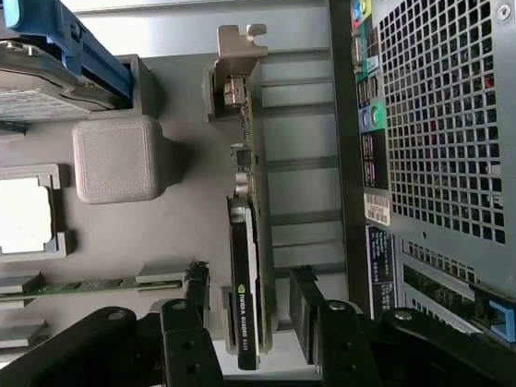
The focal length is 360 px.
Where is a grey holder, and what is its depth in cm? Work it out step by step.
Position in the image: (125, 156)
Edge pixels: (122, 117), (129, 201)
Apparent size = √((129 - 122)² + (201 - 117)²) = 84 px
Physical size ≈ 2.8 cm
Distance from the camera = focal length · physical size / apparent size = 360 · 2.8 / 84 = 12.0 cm
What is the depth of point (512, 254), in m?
0.12
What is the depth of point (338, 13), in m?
0.25
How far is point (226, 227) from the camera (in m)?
0.26
